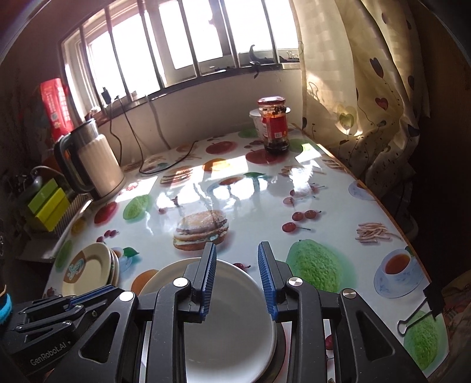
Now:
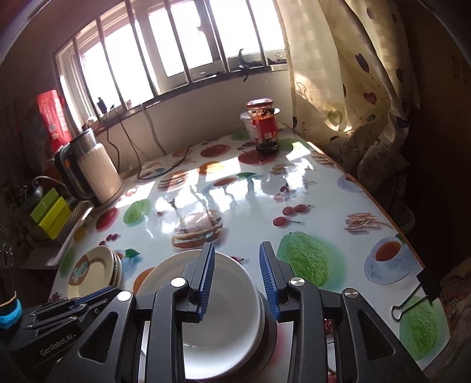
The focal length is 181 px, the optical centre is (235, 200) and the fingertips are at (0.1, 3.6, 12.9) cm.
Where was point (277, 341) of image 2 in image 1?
[286, 354]
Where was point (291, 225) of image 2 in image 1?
[301, 232]
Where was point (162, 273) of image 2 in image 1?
[165, 277]
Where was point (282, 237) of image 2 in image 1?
[292, 244]
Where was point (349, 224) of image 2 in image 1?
[360, 234]
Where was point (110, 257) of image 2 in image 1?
[108, 255]
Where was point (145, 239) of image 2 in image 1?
[145, 238]
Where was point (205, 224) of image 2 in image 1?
[209, 225]
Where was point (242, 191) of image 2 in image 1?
[248, 192]
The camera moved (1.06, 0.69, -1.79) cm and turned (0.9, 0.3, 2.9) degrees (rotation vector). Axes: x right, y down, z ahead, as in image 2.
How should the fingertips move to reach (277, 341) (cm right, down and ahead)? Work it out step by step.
Match in image 1: (286, 354)
Lens distortion: too large to triangulate
Estimated depth ≈ 14.4 cm
Right of the camera ≈ 4.5 cm
Down from the camera ≈ 14.8 cm
From the fingertips = (right, down, depth) − fingertips = (4.5, 14.8, 14.4) − (0.1, 3.6, 12.9) = (4.4, 11.2, 1.5) cm
Would the fingertips close on that exact spot? no
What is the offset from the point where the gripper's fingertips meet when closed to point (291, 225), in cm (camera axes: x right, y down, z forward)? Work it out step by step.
Match in image 1: (301, 232)
Lens distortion: too large to triangulate
Estimated depth ≈ 26.0 cm
Right of the camera ≈ 8.5 cm
Down from the camera ≈ 3.8 cm
From the fingertips = (right, down, depth) − fingertips = (8.5, 3.8, 26.0) − (0.1, 3.6, 12.9) = (8.4, 0.2, 13.1) cm
Would the fingertips close on that exact spot? no
